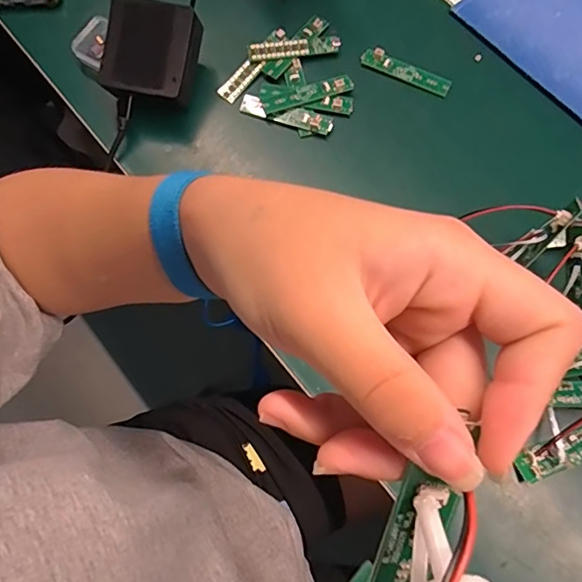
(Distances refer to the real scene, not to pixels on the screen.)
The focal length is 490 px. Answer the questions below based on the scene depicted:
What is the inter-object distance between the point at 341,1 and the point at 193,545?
48.5cm

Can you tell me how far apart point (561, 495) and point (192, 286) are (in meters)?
0.32

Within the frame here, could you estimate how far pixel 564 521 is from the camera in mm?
347

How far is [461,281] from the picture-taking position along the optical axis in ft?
0.40

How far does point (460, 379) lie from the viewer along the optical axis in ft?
0.44

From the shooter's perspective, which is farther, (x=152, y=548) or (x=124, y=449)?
(x=124, y=449)

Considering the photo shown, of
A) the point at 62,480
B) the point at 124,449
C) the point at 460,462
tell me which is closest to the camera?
the point at 460,462

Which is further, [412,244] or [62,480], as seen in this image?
[62,480]

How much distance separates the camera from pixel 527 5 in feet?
1.54

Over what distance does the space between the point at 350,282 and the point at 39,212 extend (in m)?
0.18

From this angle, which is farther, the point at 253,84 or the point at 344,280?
the point at 253,84

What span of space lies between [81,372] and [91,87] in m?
0.72

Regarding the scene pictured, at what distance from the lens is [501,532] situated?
345mm

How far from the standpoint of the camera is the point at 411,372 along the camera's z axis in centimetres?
11.6

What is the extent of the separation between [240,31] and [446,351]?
44.4 cm

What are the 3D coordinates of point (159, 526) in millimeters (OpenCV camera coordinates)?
(-73, 131, 273)

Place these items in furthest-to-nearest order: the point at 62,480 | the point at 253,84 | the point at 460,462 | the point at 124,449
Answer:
1. the point at 253,84
2. the point at 124,449
3. the point at 62,480
4. the point at 460,462

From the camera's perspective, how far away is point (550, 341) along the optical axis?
0.396ft

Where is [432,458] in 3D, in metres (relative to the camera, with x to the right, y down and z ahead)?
(0.034, 0.040, 0.118)

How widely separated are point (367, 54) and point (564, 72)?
7.06 inches

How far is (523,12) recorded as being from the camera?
47.0cm

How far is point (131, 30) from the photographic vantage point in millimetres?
412

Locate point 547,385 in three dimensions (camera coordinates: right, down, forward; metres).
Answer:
(0.062, 0.023, 0.119)
